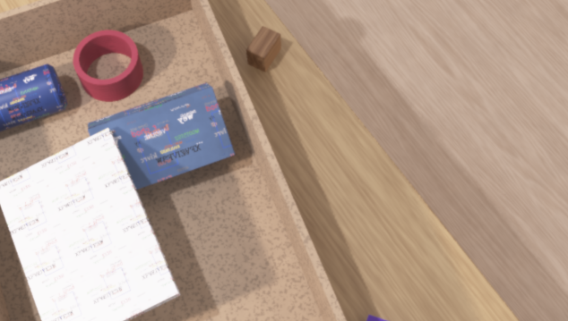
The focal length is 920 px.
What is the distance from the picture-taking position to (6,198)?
3.869 feet

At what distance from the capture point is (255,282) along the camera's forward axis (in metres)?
1.21

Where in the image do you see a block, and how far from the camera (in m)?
(263,48), 1.327 m

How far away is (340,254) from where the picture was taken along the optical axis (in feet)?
4.01

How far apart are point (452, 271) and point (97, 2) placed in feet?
2.05

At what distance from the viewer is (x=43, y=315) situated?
43.96 inches

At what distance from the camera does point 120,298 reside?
110.7 centimetres

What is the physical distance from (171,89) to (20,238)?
12.70 inches

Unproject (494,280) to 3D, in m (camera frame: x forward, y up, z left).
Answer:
(1.876, -0.247, -0.434)

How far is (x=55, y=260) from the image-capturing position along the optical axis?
1.14m

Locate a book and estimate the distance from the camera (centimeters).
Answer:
(85, 241), 114.0 centimeters

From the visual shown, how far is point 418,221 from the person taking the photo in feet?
4.07

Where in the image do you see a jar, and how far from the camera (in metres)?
(12, 101), 1.269 metres

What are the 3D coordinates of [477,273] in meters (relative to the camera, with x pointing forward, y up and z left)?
(1.205, -0.149, -0.256)

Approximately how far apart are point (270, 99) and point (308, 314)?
0.33 m

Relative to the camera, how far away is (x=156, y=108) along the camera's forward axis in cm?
120.7
